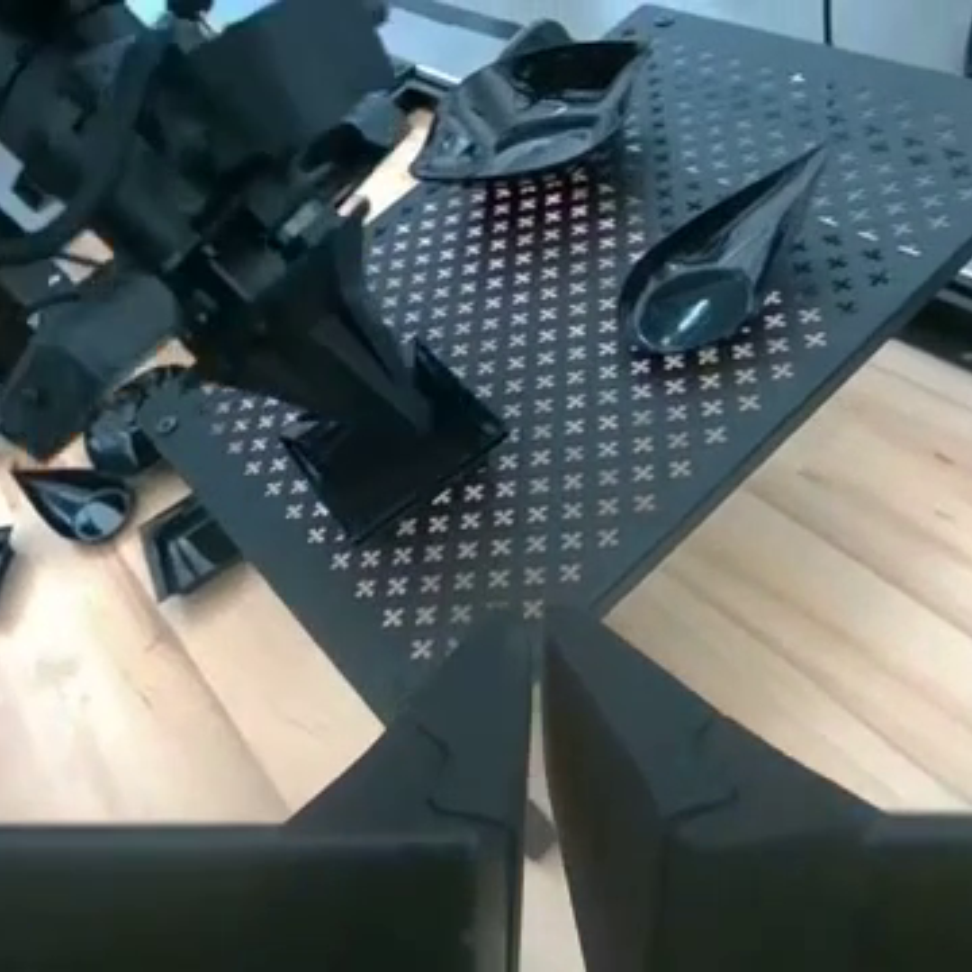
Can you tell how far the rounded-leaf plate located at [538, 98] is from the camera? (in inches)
~14.6 in.
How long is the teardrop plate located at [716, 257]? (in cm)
~9.1 cm.
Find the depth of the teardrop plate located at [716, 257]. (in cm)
~30.6 cm.
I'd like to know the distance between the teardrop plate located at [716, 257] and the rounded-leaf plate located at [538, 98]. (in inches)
~4.7 in.
